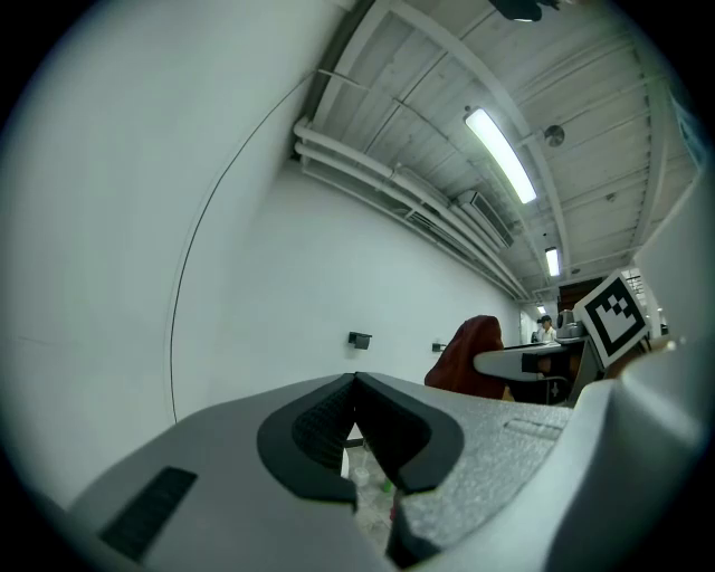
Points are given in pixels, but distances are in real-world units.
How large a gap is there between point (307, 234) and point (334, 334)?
2.974 ft

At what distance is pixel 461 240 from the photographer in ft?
6.50

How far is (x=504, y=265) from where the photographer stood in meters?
2.28

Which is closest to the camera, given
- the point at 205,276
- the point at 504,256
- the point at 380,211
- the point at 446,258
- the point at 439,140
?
the point at 205,276

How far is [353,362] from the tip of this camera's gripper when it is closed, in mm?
1441

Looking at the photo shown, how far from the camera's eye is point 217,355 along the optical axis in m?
0.96

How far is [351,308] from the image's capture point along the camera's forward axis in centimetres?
149.4

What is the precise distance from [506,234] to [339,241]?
230.1 centimetres

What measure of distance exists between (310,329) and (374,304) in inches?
25.64

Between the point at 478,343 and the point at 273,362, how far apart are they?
1.32 metres

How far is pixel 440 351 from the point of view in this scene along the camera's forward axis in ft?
6.26

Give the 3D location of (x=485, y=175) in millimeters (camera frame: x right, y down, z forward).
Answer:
(1416, -1224, 1368)

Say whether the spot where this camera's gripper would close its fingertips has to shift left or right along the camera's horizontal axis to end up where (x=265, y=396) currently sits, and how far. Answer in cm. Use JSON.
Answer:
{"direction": "left", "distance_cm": 5.3}

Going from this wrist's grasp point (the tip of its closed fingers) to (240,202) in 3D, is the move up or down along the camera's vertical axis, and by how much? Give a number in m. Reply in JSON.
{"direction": "up", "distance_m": 0.555}

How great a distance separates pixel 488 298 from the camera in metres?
2.77

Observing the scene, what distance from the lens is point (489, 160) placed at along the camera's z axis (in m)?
1.19

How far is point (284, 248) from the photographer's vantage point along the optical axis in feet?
4.30

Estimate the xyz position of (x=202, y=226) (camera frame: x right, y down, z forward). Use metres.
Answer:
(-0.603, -0.244, 0.509)

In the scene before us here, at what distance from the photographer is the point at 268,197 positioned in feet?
4.29

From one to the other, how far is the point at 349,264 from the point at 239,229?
3.088 feet

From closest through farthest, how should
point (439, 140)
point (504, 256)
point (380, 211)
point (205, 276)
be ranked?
point (205, 276)
point (439, 140)
point (380, 211)
point (504, 256)

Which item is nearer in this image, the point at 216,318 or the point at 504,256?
the point at 216,318

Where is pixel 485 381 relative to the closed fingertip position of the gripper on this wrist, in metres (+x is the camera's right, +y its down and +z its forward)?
(0.149, 0.060, 0.048)

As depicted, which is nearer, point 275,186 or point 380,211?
point 275,186

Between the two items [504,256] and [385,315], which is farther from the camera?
[504,256]

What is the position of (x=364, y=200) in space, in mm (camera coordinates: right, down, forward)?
(98, -936, 1683)

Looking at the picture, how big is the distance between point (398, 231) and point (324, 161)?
1109 millimetres
